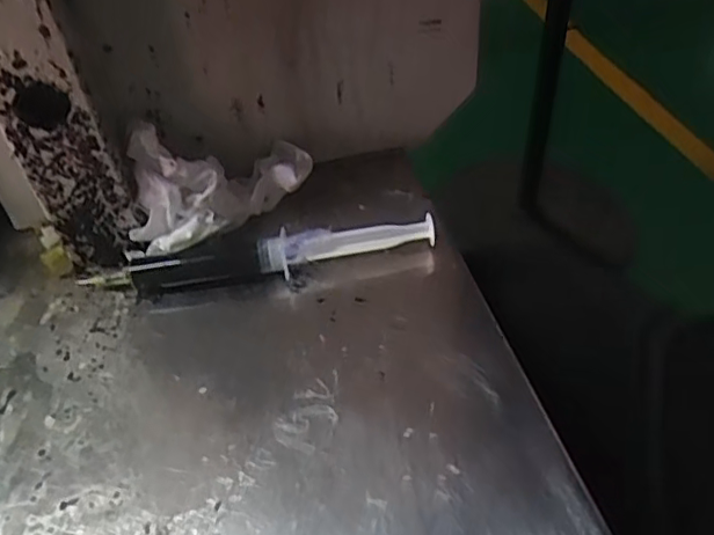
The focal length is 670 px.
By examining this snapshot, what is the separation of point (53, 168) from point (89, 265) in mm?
62

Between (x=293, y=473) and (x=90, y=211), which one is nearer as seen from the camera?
(x=293, y=473)

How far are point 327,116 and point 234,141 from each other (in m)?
0.054

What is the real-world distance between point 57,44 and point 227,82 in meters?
0.095

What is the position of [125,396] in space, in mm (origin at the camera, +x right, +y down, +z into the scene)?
(-102, 57, 296)

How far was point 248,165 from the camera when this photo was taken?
0.375 meters

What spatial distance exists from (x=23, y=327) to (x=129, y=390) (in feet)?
0.239

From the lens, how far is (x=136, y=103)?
33.9 cm

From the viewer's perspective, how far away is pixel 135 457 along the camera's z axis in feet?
0.904

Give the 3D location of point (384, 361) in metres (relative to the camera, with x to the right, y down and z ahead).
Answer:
(0.012, 0.042, 0.301)

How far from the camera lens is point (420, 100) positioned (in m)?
0.513

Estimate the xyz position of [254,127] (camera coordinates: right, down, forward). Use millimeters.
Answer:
(-56, -76, 368)

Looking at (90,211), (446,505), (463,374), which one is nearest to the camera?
(446,505)

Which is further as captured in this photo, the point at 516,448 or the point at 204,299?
the point at 204,299

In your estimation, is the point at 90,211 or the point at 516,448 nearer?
the point at 516,448

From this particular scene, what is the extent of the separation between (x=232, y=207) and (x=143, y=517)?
0.162 m

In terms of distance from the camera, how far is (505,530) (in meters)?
0.246

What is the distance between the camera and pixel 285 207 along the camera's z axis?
1.219 feet

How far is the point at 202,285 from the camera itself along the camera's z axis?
338 millimetres

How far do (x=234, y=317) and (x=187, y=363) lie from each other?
32mm

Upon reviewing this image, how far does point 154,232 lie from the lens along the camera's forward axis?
0.344m

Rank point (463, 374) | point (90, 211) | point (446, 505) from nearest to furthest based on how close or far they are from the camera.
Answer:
point (446, 505) < point (463, 374) < point (90, 211)

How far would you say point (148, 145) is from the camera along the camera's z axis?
0.325 meters
